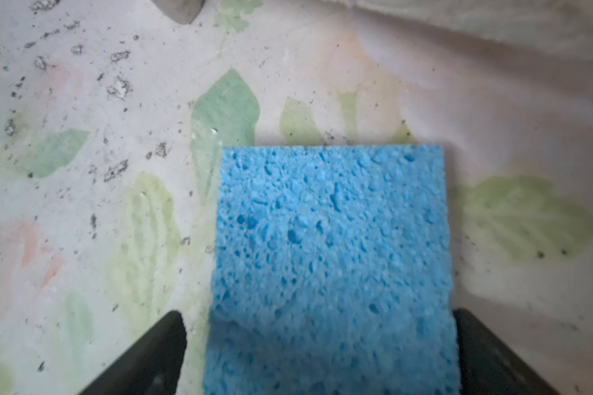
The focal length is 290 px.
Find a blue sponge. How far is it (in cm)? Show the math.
Position in the image: (334, 321)
Opposite edges: (213, 275), (450, 275)
Span in pixels = 450 - 213 = 237 px
Real span: about 7.4 cm
Depth = focal length * real span / span in pixels = 290 * 7.4 / 237 = 9.1 cm
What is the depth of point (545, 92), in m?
0.110
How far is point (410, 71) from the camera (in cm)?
11.9
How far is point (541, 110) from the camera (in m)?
0.109
